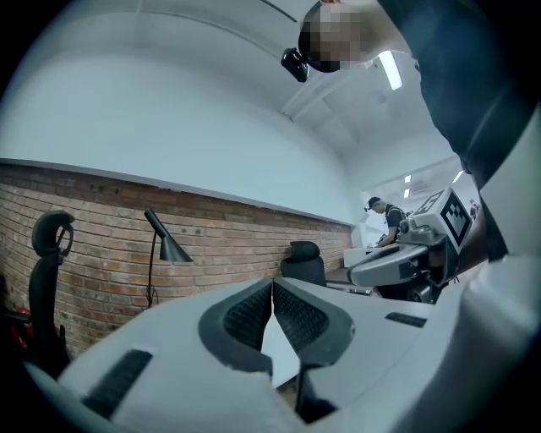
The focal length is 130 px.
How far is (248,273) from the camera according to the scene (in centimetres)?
86.8

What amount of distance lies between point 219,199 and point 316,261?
1.04 m

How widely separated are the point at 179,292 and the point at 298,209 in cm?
108.8

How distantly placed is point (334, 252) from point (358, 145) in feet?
7.92

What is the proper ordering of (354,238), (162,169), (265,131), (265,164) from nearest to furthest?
(162,169) < (265,164) < (265,131) < (354,238)

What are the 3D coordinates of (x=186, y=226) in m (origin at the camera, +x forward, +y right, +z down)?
(0.691, -0.517, 0.058)

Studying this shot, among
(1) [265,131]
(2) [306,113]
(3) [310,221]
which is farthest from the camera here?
(2) [306,113]

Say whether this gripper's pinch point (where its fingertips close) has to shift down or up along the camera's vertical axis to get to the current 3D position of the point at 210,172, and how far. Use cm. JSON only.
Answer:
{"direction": "up", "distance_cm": 32.8}

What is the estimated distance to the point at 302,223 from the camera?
136.1cm

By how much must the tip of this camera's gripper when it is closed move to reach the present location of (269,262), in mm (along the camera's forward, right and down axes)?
(887, -27, 319)

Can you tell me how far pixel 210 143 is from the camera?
2.441ft

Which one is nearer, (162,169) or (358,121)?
(162,169)

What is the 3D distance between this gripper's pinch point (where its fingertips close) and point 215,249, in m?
0.77

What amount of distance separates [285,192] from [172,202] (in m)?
0.84

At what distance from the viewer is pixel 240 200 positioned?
0.86 metres

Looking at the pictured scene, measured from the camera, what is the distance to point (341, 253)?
1.85 metres

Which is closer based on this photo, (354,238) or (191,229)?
(191,229)

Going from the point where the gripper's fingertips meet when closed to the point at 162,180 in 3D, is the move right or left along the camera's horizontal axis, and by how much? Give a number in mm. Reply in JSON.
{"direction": "left", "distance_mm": 581}

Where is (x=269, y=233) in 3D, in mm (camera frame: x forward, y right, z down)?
(1063, -19, 145)

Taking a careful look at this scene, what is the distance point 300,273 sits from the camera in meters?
1.02

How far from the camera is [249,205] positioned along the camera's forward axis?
1.00 meters

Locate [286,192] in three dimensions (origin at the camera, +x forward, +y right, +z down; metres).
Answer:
(1.095, 0.127, -0.212)

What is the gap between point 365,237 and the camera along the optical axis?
7.280ft

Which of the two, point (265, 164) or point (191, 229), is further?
point (265, 164)

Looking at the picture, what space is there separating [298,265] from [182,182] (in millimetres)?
1050

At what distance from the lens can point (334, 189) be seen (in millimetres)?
1794

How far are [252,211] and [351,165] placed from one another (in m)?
2.56
